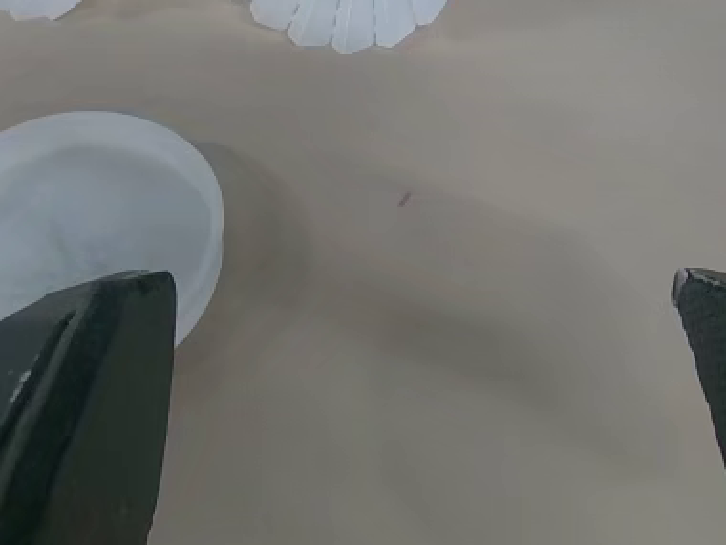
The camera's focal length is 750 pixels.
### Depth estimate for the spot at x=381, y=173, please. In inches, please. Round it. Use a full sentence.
Measured from the camera, the spot at x=381, y=173 is 7 in away.

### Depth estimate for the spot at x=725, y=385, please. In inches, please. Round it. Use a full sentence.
Measured from the camera, the spot at x=725, y=385 is 4 in away.

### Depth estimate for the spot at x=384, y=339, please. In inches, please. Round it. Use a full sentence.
Measured from the camera, the spot at x=384, y=339 is 6 in away.

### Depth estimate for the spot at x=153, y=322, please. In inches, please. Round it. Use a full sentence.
Measured from the camera, the spot at x=153, y=322 is 4 in away.

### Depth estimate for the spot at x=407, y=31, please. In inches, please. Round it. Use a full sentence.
Measured from the camera, the spot at x=407, y=31 is 7 in away.

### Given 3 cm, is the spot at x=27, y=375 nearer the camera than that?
No.

